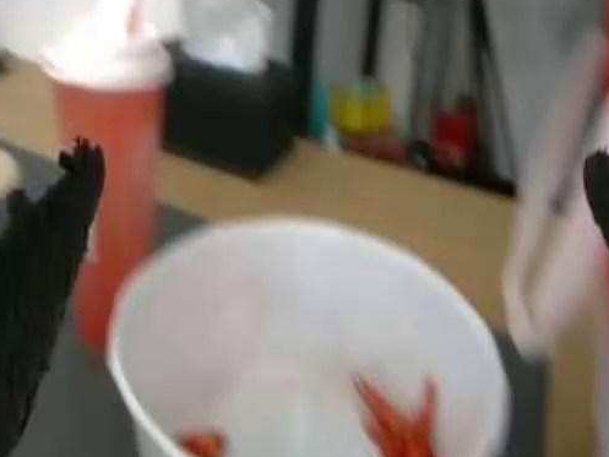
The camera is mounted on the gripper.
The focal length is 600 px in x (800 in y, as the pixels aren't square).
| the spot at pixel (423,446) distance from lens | 41.9 centimeters. |
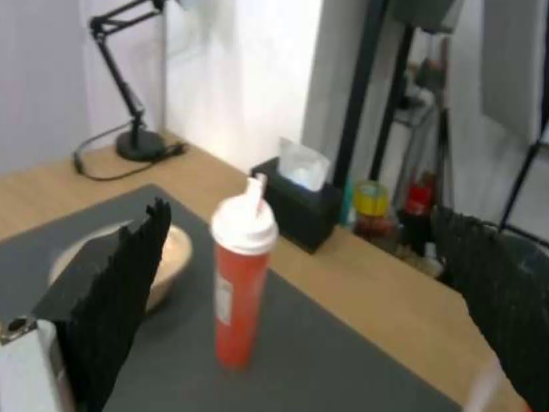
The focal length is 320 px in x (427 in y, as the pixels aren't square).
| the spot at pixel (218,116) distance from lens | 102.1 centimeters. |
